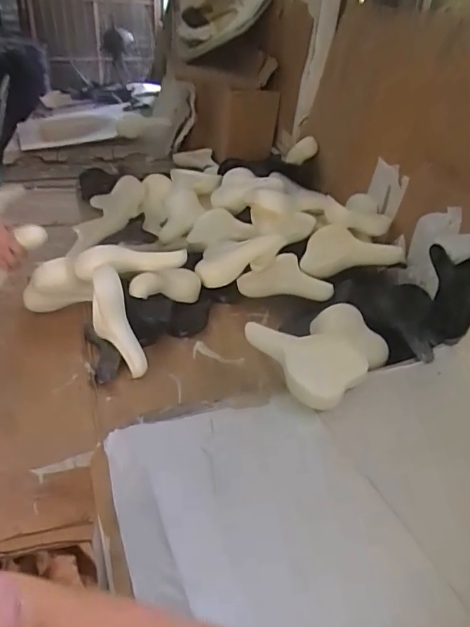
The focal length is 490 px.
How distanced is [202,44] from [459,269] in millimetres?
1656

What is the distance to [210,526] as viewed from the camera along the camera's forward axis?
0.710 meters

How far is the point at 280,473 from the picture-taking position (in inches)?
30.43

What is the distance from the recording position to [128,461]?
0.791 m

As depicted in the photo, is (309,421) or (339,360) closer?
(309,421)

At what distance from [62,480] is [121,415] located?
0.175m

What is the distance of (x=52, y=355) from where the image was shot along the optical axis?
1137mm

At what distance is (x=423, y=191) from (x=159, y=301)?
75.9 centimetres

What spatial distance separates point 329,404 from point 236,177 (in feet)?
3.310

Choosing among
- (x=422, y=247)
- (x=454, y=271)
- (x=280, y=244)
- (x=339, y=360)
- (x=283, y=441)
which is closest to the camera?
(x=283, y=441)

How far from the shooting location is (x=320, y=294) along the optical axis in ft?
4.161

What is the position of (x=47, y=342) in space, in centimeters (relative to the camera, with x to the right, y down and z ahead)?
(-44.8, 6.9, 117.3)

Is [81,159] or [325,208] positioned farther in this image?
[81,159]

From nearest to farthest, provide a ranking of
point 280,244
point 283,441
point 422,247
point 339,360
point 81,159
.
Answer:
point 283,441 → point 339,360 → point 422,247 → point 280,244 → point 81,159

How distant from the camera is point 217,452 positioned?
0.813m

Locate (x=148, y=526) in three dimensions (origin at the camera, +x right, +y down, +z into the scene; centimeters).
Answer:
(-12.1, 29.7, 68.6)

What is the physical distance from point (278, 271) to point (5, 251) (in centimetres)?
67.6

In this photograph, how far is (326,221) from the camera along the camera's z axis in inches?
57.20

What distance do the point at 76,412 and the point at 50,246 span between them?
866 millimetres

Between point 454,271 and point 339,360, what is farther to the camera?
point 454,271

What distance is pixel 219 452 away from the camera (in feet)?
2.670

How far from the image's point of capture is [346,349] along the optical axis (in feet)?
3.229

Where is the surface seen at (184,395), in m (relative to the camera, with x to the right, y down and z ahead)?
(-0.111, 0.181, 1.091)
